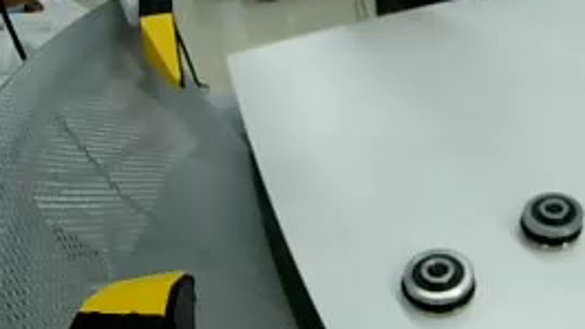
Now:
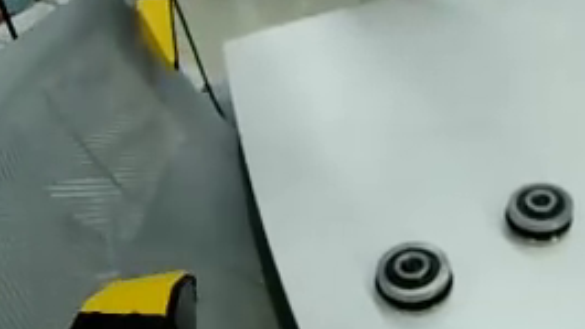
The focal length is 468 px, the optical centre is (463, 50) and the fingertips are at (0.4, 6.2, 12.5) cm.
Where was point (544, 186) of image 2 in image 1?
[556, 195]
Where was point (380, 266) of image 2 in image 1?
[407, 270]
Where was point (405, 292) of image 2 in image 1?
[431, 295]
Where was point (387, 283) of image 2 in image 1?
[414, 287]
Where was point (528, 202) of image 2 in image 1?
[542, 210]
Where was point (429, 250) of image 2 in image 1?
[453, 256]
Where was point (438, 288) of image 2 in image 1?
[462, 292]
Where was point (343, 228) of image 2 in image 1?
[365, 236]
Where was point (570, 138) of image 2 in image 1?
[574, 151]
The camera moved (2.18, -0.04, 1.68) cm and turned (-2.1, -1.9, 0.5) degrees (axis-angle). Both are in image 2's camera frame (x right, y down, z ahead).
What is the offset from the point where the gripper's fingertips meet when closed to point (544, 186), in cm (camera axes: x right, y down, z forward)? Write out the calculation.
Same point in image 1: (556, 195)
Lens distortion: small
With the camera's turn undone = (556, 195) rotated by (2.1, 1.9, -0.5) degrees = (572, 176)
Shift in x = 572 - 544 = 28 px
Pixels from centre = 572 - 463 = 109 px
Depth = (focal length * move right - pixels from centre * move ahead) / shift = (468 * 2.18 - 109 * 1.68) / 28 = (1020.24 - 183.12) / 28 = 837.12 / 28 = 29.9 cm
Right of the camera ~ 5.4 cm
Down from the camera ~ 9.0 cm
Offset = (right, down, depth) - fingertips = (5.4, 9.0, 29.9) - (0.4, 6.2, 12.5) = (5.0, 2.8, 17.4) cm
Between the fingers? no
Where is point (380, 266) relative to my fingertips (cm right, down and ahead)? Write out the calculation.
Same point in image 1: (407, 270)
Lens distortion: significant, but it mostly cancels in the depth
With the camera's turn undone = (407, 270) rotated by (2.1, 1.9, -0.5) degrees = (425, 249)
Shift in x = 425 - 380 = 45 px
Pixels from centre = 425 - 463 = -38 px
Depth = (focal length * move right - pixels from centre * move ahead) / shift = (468 * 2.18 - (-38) * 1.68) / 45 = (1020.24 - (-63.84)) / 45 = 1084.08 / 45 = 24.1 cm
Right of the camera ~ -4.6 cm
Down from the camera ~ 12.2 cm
Offset = (right, down, depth) - fingertips = (-4.6, 12.2, 24.1) - (0.4, 6.2, 12.5) = (-5.0, 6.0, 11.6) cm
Between the fingers? no
